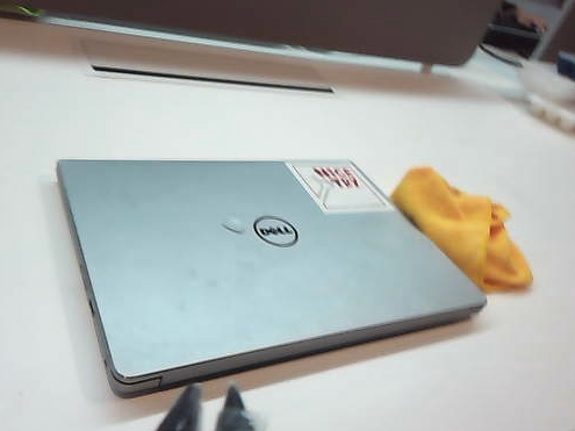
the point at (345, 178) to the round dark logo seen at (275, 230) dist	15 centimeters
